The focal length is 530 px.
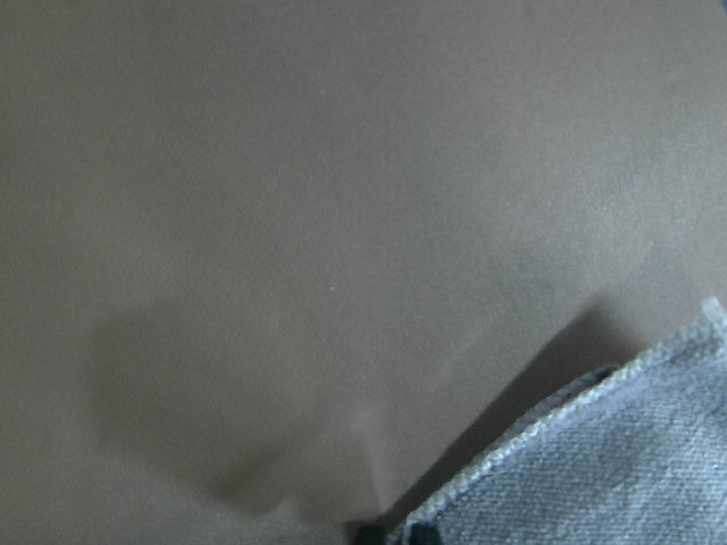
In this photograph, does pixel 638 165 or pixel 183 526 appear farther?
pixel 638 165

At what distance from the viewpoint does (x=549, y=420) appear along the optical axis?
16.0cm

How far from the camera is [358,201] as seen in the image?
0.15m

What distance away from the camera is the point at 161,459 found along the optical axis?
14.2cm

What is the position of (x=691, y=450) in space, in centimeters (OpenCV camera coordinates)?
(10.4, 5.6, 16.8)

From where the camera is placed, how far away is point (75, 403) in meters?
0.14

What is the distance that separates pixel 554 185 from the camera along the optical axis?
6.29 inches

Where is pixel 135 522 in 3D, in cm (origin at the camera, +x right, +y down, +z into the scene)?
(-6.1, 6.7, 14.2)

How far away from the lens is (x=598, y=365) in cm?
16.8

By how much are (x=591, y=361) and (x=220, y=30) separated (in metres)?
0.14

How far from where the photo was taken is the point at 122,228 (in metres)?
0.14

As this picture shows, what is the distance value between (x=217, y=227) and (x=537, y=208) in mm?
93

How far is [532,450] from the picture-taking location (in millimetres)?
160

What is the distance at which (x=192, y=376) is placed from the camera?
0.14m

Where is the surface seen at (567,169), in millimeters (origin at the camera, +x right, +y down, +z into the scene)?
(62, -32, 160)

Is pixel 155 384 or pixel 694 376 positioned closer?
pixel 155 384

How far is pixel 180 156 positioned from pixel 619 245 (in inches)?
5.24

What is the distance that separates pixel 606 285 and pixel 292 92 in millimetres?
111

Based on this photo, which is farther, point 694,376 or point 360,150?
point 694,376

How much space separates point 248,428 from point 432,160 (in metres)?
0.09

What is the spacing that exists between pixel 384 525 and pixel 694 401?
106 millimetres
